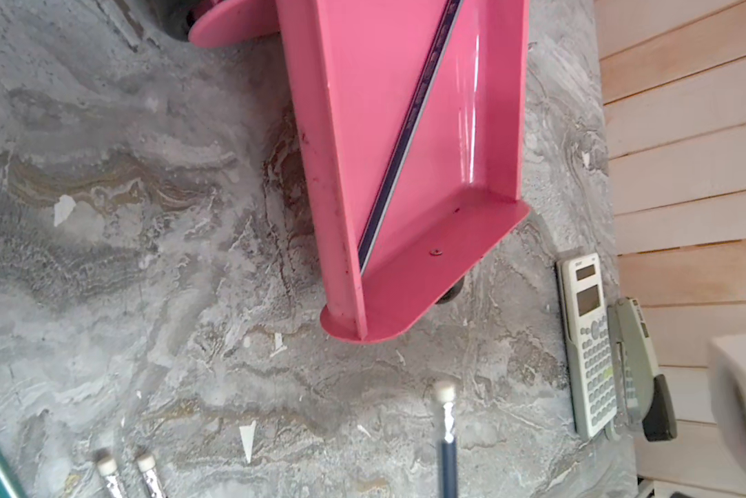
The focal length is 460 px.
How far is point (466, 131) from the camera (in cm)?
29.1
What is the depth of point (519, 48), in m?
0.263
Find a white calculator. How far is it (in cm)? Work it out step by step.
Location: (578, 271)
Edge pixels: (578, 257), (598, 432)
Apparent size = sqrt((598 - 578)^2 + (432 - 257)^2) = 176 px
Actual size: about 16.9 cm
Distance from the camera = focal length * actual size / apparent size = 460 * 16.9 / 176 = 44.2 cm
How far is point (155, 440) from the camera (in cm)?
20.4
